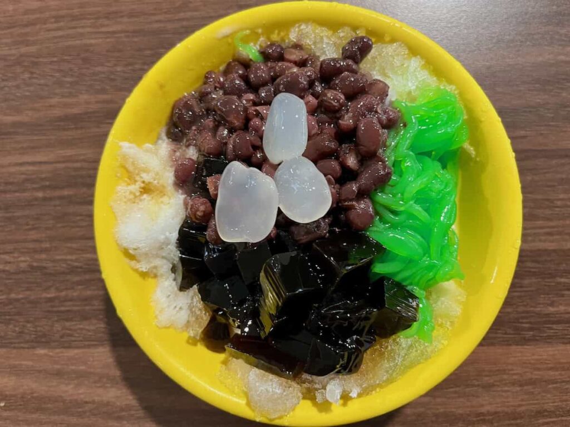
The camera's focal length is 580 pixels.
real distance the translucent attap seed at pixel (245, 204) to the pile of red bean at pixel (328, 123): 5.0 cm.
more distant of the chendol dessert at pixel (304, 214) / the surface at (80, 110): The surface at (80, 110).
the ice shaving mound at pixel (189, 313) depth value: 22.5 cm.
